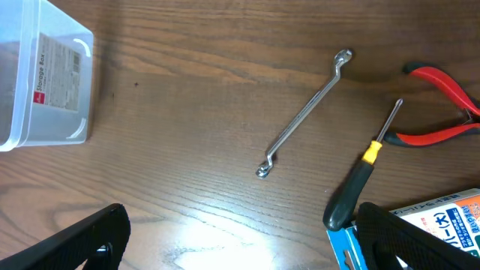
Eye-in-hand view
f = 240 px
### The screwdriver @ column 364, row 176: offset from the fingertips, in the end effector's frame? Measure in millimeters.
124 mm to the right, 66 mm down, 129 mm forward

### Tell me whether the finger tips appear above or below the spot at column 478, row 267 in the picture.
above

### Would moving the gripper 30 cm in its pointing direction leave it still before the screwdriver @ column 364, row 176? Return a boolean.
false

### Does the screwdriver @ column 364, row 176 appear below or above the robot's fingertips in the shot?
above

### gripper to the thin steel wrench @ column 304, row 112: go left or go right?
right

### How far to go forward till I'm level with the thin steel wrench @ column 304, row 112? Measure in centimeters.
18.3 cm

